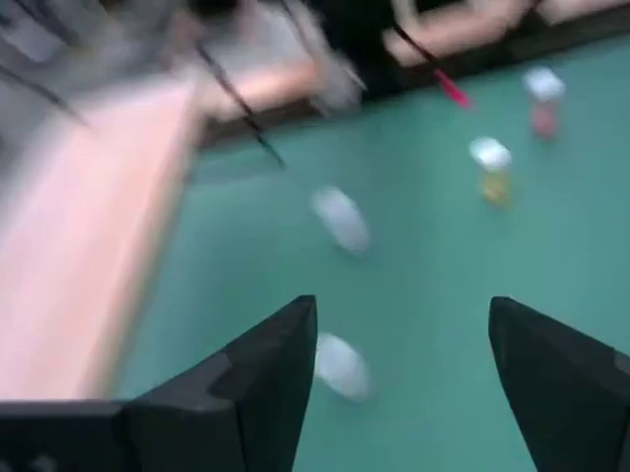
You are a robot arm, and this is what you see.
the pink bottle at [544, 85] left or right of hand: right
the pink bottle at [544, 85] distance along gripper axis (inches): 13.6
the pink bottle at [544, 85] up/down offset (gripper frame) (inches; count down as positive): -2.2
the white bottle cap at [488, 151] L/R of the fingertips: right
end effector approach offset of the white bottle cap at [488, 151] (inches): 11.8
